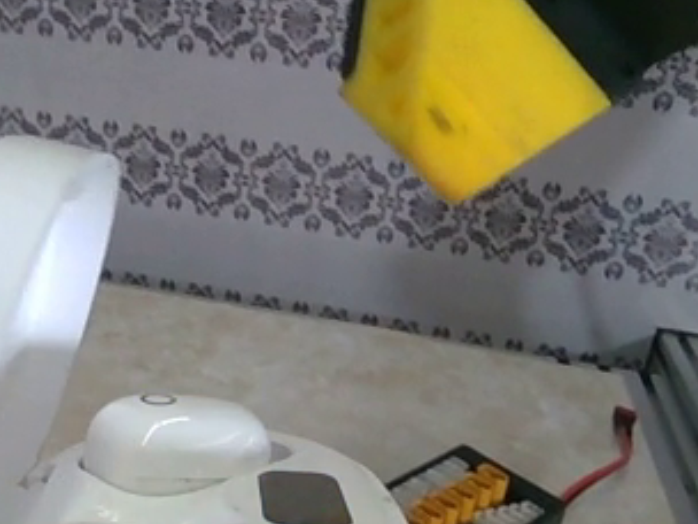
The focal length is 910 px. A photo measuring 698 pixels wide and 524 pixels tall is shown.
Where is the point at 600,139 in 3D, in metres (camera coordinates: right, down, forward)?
(0.182, -0.090, 0.713)

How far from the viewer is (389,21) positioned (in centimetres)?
18.6

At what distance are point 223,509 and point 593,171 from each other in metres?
0.67

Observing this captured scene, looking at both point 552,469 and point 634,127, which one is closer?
point 552,469

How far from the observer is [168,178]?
2.478 ft

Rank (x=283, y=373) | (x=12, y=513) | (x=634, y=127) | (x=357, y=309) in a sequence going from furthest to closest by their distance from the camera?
1. (x=357, y=309)
2. (x=634, y=127)
3. (x=283, y=373)
4. (x=12, y=513)

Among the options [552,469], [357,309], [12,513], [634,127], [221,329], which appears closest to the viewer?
[12,513]

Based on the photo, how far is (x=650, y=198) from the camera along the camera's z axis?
2.381 feet

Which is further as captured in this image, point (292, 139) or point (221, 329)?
point (292, 139)

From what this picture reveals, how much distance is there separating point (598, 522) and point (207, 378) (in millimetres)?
247

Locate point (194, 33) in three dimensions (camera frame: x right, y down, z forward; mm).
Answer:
(-122, -180, 709)

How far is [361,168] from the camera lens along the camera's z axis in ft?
2.42

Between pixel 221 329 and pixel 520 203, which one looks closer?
pixel 221 329

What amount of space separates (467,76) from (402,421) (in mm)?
416

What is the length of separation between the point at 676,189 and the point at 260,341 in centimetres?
33.1

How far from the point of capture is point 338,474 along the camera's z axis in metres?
0.10

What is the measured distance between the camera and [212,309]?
681mm

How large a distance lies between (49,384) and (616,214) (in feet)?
2.23

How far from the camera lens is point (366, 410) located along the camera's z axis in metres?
0.58

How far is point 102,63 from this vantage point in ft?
2.37

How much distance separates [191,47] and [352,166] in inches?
6.26

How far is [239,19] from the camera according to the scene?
703 mm

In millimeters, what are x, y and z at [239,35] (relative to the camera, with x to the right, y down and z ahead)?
(-86, -176, 708)
